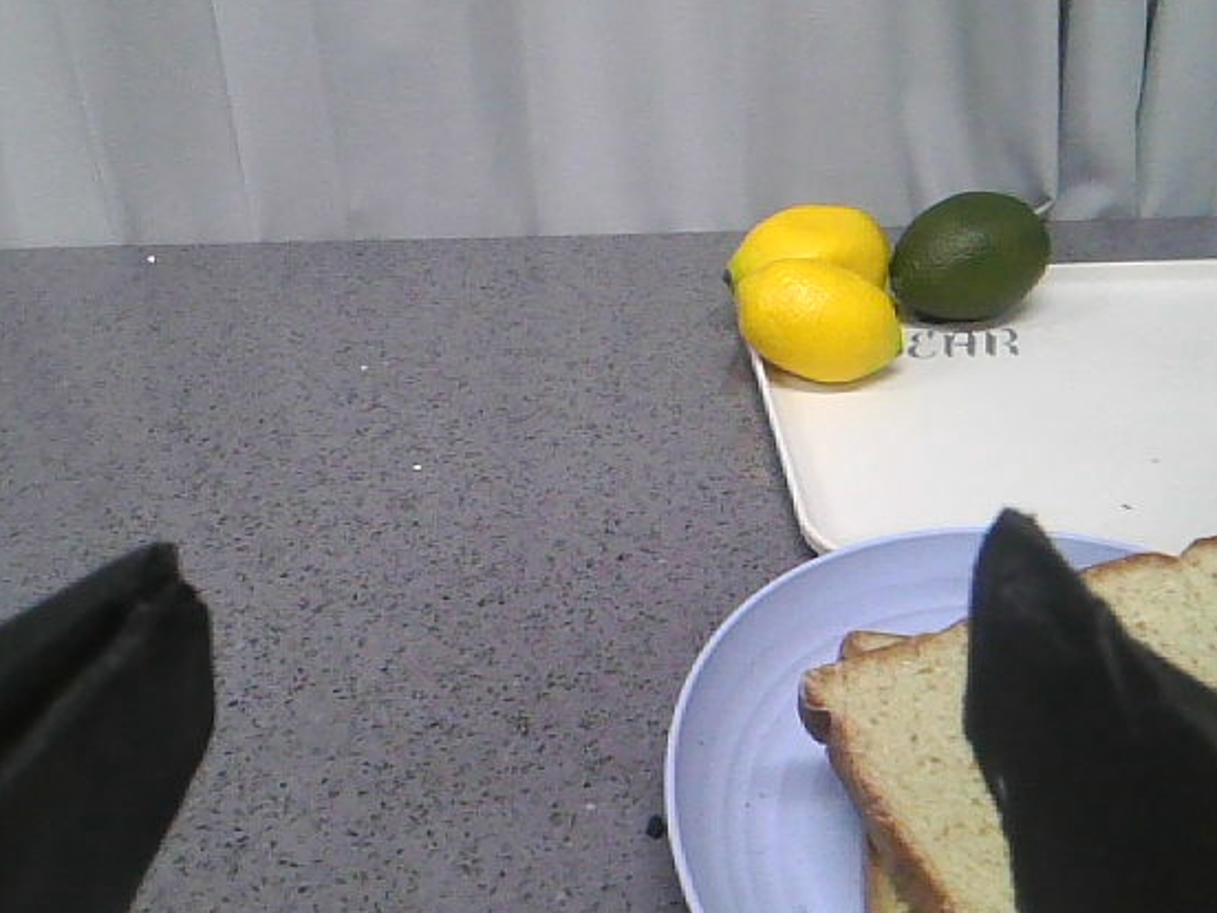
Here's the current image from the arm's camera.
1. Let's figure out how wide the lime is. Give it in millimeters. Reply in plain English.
For the lime, the width is 78 mm.
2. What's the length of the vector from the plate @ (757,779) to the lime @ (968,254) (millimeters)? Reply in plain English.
The segment joining the plate and the lime has a length of 329 mm.
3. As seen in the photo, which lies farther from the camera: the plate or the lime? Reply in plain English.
As for the plate and the lime, the farther away is the lime.
